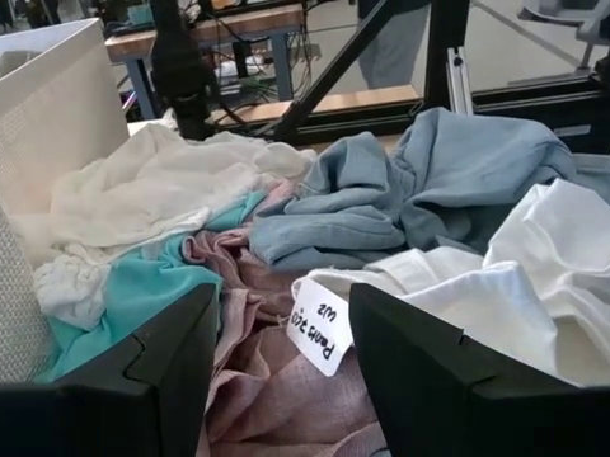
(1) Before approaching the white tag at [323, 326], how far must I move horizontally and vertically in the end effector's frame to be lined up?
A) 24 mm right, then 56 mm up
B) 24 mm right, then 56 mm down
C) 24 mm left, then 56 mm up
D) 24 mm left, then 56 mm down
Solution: B) 24 mm right, then 56 mm down
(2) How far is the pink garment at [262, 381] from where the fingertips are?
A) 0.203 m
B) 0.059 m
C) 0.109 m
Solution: C) 0.109 m
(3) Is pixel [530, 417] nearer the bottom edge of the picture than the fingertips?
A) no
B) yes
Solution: B) yes
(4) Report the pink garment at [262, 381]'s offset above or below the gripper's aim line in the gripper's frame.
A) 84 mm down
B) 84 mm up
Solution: A) 84 mm down
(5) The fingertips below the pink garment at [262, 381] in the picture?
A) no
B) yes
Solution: A) no
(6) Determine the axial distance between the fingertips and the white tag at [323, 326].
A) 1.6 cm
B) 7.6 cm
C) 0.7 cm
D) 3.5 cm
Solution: B) 7.6 cm
